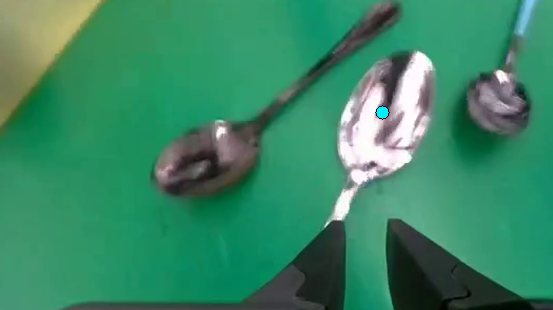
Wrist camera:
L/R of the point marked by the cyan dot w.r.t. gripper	Right
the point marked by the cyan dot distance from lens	161 millimeters
